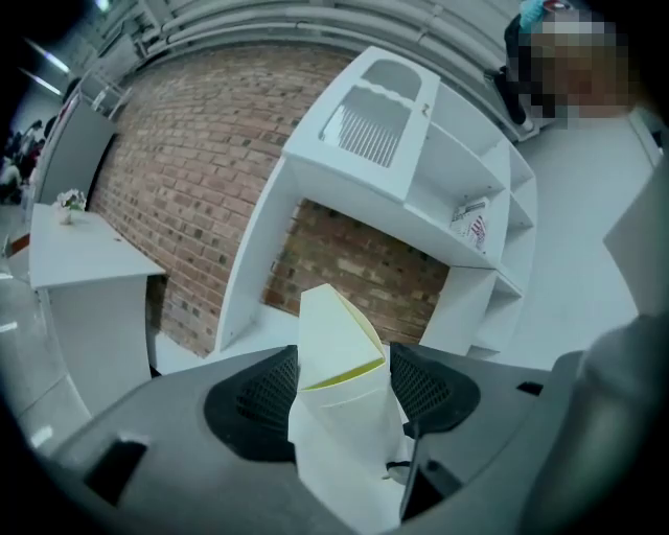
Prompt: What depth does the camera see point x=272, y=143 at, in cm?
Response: 57.6 cm

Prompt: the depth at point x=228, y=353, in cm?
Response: 33.4 cm

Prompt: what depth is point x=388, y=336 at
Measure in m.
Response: 0.683 m

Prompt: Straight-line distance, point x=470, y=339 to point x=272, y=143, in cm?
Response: 108.7 cm

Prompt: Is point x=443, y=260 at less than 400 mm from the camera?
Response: No

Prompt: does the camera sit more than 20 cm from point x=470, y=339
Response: Yes

